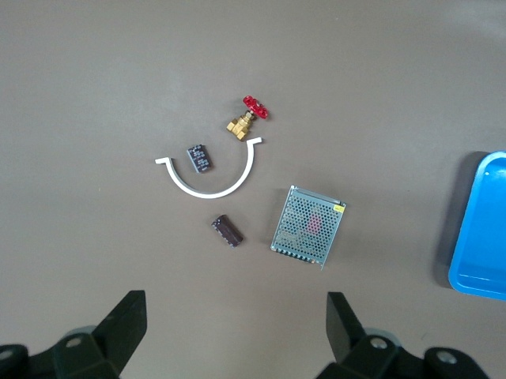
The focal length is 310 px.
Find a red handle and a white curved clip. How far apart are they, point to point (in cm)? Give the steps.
Red handle: at (251, 103), depth ≈ 52.4 cm
White curved clip: at (250, 142), depth ≈ 55.0 cm
Offset across the image ≈ 6.4 cm
Depth offset = 55.0 − 52.4 = 2.6 cm
Total distance = √(offset across the image² + depth offset²) = √(6.4² + 2.6²) = 6.9 cm
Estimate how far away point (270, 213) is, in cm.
58.8
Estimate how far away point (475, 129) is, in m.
0.549
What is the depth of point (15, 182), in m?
0.601
